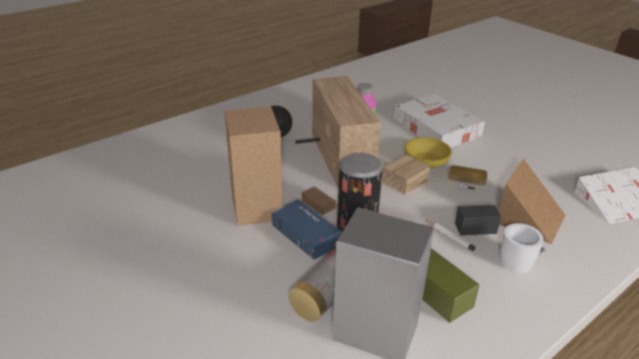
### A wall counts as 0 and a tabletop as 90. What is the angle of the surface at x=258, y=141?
0°

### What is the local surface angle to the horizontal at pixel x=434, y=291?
89°

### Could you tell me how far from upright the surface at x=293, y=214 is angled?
90°

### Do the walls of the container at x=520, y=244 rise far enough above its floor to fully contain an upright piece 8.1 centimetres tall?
nope

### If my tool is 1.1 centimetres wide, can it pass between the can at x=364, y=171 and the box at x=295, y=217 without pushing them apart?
yep

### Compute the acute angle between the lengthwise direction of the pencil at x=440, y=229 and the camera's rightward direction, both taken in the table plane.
48°

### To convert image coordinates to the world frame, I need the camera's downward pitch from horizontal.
34°

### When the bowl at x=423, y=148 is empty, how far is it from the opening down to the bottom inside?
2.4 centimetres

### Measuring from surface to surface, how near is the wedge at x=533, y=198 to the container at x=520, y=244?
4.6 centimetres

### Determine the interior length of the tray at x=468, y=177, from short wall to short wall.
6.2 centimetres

